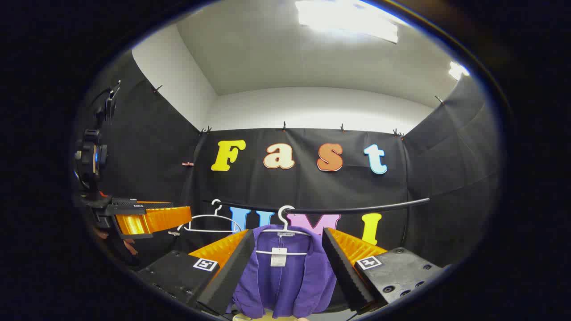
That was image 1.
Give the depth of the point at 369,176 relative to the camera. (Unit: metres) 0.902 m
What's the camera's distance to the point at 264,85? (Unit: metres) 2.038 m
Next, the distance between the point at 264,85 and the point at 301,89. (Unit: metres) 0.635 m
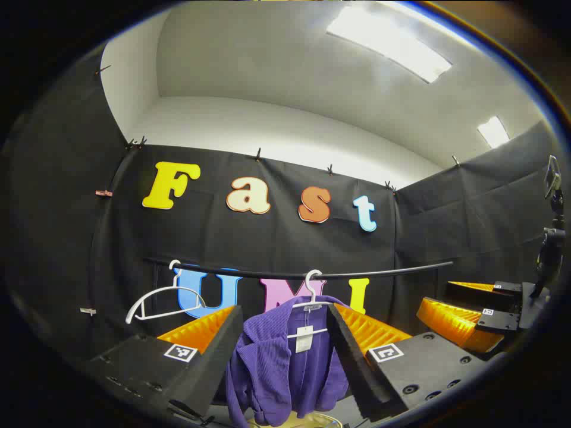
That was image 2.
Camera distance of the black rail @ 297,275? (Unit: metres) 0.413 m
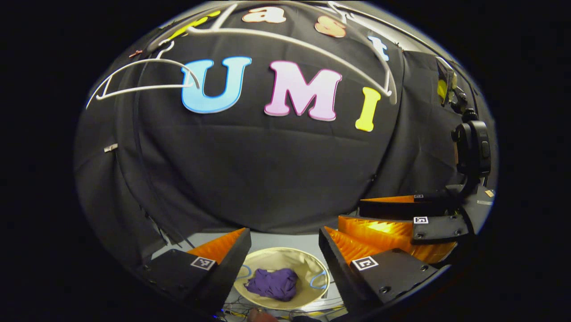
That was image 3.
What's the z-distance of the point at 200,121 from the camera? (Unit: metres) 0.490 m
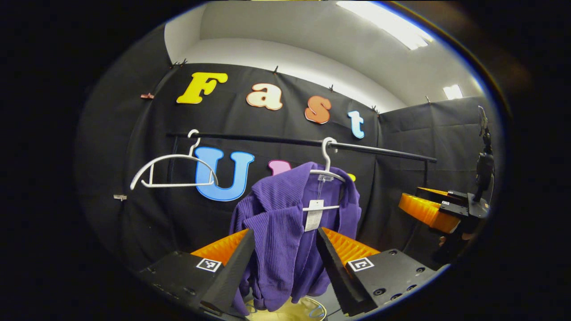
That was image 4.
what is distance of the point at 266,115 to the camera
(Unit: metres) 0.781 m
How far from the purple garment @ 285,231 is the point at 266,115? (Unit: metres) 0.723 m
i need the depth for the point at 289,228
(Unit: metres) 0.222 m
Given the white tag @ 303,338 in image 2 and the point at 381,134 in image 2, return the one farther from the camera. the point at 381,134 in image 2
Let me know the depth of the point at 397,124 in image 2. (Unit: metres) 1.868 m
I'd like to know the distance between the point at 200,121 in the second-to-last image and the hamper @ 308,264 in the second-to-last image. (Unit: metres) 0.794 m
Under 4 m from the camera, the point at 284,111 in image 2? yes
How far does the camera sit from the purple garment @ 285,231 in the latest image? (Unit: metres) 0.218 m
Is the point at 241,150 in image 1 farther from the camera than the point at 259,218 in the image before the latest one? yes
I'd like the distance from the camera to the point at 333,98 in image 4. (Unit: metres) 0.991 m
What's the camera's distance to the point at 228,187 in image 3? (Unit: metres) 0.651 m
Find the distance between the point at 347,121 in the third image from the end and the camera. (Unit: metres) 2.142 m
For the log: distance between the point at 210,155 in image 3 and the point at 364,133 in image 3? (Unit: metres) 0.761 m
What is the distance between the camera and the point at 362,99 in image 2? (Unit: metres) 1.696 m
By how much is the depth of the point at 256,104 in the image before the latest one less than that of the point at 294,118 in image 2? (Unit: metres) 1.496 m
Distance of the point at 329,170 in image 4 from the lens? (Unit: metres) 0.319 m
